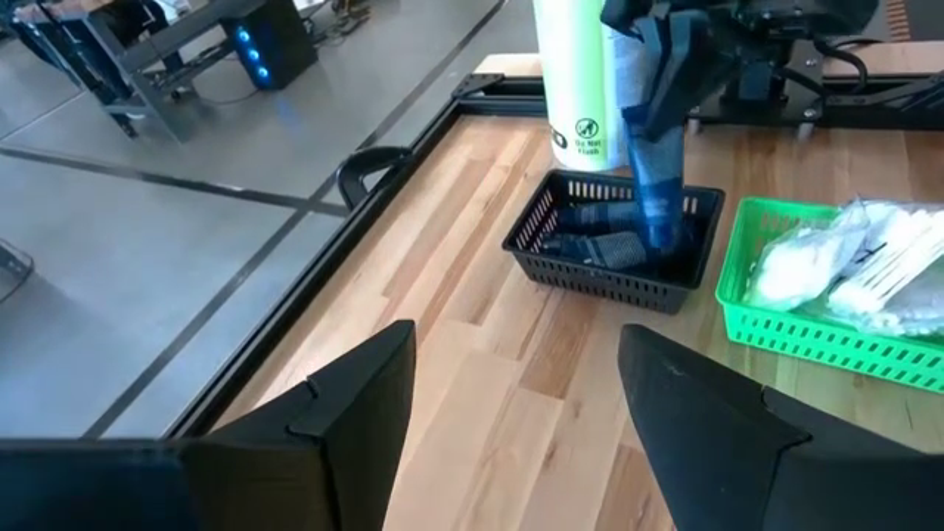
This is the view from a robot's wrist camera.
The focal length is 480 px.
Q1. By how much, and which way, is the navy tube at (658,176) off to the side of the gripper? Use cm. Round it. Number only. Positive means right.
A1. 12

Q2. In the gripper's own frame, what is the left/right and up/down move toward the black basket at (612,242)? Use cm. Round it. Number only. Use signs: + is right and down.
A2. [11, 6]

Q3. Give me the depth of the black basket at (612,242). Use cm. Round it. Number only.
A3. 41

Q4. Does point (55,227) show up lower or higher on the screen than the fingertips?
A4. higher

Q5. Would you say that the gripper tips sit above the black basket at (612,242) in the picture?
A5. no

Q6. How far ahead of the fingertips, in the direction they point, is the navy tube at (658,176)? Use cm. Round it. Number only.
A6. 24

